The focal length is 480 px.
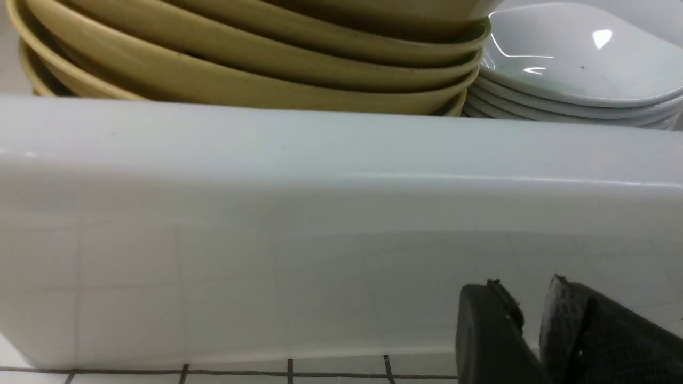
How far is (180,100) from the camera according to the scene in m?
0.166

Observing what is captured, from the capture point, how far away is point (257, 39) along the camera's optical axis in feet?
0.504

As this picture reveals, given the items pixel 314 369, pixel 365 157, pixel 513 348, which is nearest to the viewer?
pixel 513 348

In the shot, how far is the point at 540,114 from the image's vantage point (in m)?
0.239

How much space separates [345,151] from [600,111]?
0.172 metres

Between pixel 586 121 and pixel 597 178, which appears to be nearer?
pixel 597 178

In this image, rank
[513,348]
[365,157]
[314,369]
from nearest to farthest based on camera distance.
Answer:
[513,348], [365,157], [314,369]

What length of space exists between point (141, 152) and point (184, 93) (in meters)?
0.063

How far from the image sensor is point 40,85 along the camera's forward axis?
0.183 meters

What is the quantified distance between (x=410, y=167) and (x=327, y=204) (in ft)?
0.071

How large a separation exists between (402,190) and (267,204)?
0.103ft

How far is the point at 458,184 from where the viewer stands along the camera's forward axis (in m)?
0.115

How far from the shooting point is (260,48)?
15.5cm

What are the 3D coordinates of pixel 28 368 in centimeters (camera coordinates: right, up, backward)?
(-13.0, -7.1, -19.9)

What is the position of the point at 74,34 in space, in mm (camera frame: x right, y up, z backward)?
(-87, 53, -157)

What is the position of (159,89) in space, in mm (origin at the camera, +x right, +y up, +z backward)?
(-62, 37, -163)

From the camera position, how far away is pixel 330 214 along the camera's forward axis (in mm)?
116

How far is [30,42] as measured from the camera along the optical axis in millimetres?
169

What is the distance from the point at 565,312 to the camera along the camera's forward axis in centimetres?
10.6

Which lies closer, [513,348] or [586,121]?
[513,348]

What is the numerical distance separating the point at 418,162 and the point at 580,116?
0.155 m

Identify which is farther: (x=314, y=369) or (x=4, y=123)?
(x=314, y=369)
